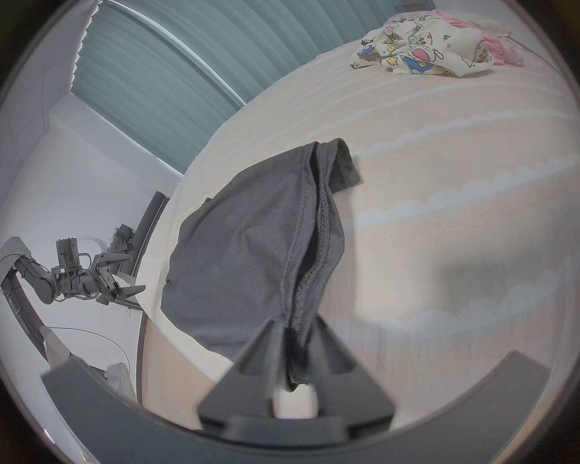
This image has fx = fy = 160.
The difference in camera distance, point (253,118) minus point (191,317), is 0.312 m.
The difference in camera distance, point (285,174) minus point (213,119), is -1.236 m.
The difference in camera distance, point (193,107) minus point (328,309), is 1.146 m.
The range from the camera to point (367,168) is 0.129 m.
